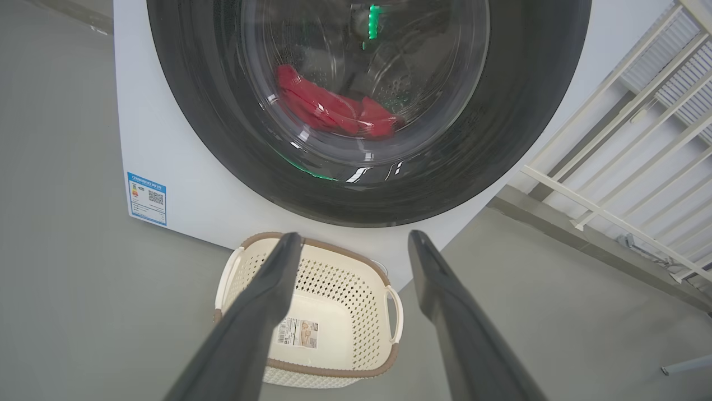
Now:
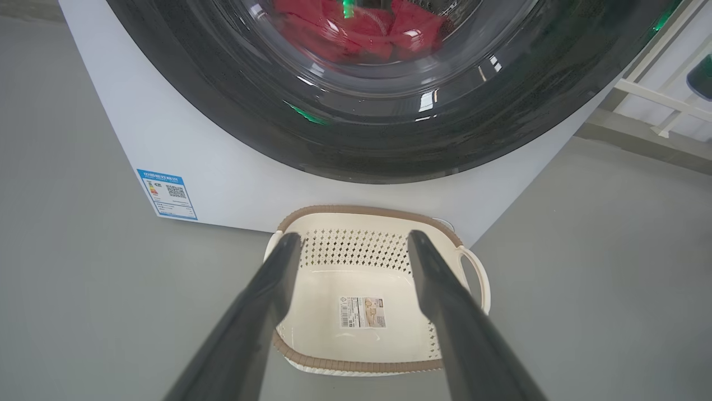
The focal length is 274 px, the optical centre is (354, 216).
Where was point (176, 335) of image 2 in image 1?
[123, 326]
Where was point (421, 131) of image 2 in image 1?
[372, 191]
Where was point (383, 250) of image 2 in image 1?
[327, 281]
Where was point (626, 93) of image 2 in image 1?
[552, 190]
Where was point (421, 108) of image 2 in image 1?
[372, 176]
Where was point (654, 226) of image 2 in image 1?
[560, 302]
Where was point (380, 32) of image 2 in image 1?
[352, 116]
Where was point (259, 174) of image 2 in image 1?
[235, 198]
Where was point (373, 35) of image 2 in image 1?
[346, 116]
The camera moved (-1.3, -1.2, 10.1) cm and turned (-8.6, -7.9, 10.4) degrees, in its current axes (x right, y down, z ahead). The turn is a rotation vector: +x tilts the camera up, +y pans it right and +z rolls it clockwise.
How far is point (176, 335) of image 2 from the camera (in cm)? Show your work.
In image 1: (123, 326)
Lens distortion: too large to triangulate
Depth ≈ 41.5 cm
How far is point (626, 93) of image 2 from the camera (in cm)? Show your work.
In image 1: (552, 190)
Lens distortion: too large to triangulate
Depth ≈ 115.7 cm
